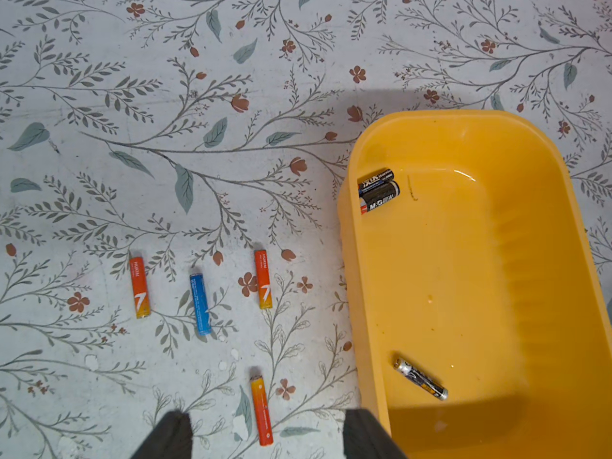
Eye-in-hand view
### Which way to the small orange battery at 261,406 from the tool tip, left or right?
Left

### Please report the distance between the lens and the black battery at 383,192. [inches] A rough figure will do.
11 inches

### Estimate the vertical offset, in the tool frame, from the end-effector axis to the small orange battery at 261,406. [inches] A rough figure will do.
Down: 4 inches

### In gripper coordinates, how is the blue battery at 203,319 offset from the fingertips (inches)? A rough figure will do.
Left: 2 inches, down: 3 inches and forward: 5 inches

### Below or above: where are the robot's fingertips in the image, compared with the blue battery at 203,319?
Below

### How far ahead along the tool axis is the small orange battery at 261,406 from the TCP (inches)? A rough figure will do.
4 inches

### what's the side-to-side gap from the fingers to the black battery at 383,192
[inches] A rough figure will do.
Right: 3 inches

